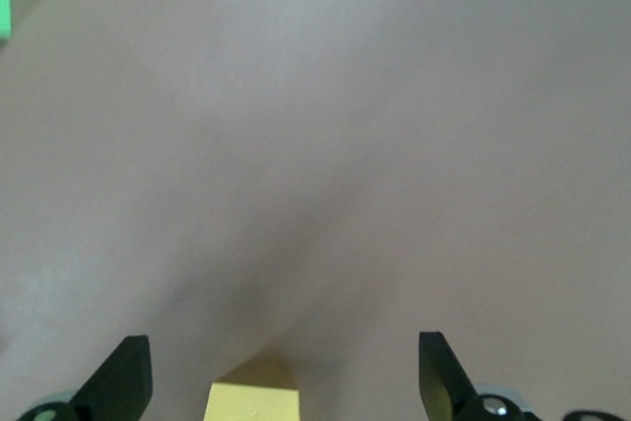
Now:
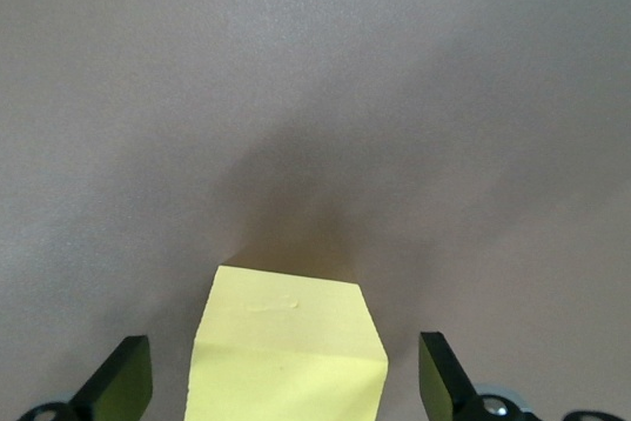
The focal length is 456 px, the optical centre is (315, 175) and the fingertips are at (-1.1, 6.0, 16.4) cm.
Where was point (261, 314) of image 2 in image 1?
out of view
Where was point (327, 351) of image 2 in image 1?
out of view
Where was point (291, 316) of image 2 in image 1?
out of view
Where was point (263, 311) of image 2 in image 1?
[236, 420]
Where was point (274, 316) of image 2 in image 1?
out of view
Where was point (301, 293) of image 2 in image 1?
[260, 403]
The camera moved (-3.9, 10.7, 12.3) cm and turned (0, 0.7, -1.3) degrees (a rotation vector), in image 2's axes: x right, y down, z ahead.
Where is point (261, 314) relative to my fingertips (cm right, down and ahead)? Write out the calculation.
Same point in image 1: out of view, so can't triangulate
Estimated depth ≈ 16.6 cm
Right of the camera = (x - centre x) * depth / focal length = (261 - 315) * 16.6 / 456 = -2.0 cm
Down from the camera = (y - centre y) * depth / focal length = (314 - 175) * 16.6 / 456 = 5.1 cm
Offset = (right, down, depth) - fingertips = (-2.0, 5.1, 16.6) - (-1.1, 6.0, 16.4) = (-0.9, -0.9, 0.2) cm
Is that point where the fingertips would close? yes
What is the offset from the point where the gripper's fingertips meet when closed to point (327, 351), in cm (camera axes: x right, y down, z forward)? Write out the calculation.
Same point in image 1: out of view, so can't triangulate
Estimated depth ≈ 15.1 cm
Right of the camera = (x - centre x) * depth / focal length = (327 - 315) * 15.1 / 456 = 0.4 cm
Down from the camera = (y - centre y) * depth / focal length = (351 - 175) * 15.1 / 456 = 5.8 cm
Offset = (right, down, depth) - fingertips = (0.4, 5.8, 15.1) - (-1.1, 6.0, 16.4) = (1.5, -0.2, -1.3) cm
Is that point where the fingertips would close? yes
